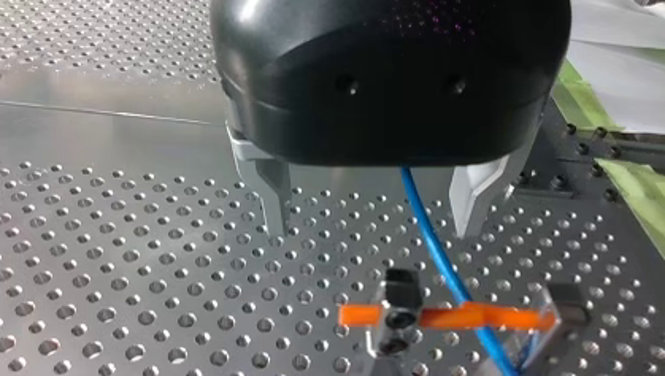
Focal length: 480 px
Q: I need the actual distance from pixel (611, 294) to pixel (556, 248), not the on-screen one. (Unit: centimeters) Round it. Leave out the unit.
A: 4
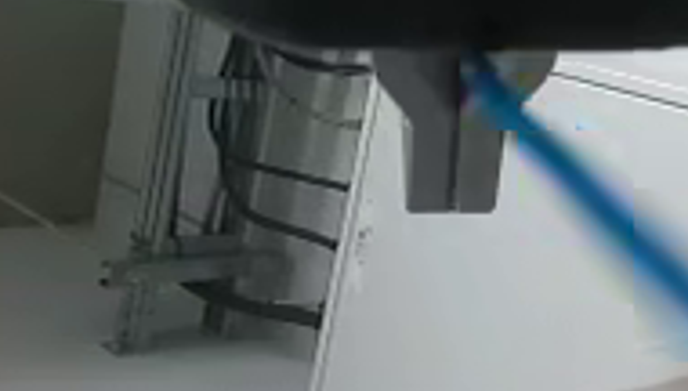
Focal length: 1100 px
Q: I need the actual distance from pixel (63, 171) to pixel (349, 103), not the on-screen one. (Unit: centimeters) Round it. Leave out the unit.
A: 92
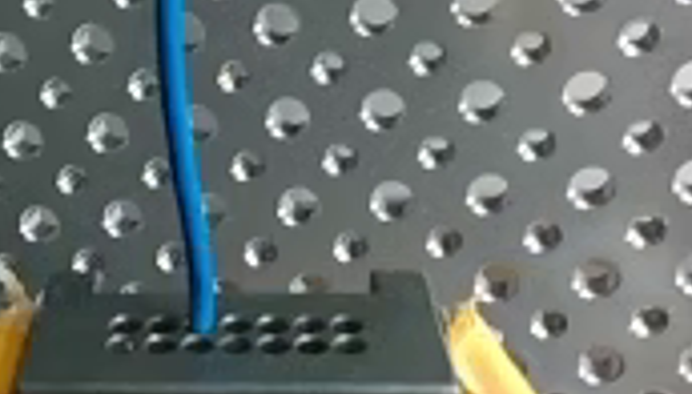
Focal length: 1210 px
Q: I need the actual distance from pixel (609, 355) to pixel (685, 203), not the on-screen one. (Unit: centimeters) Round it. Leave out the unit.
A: 4
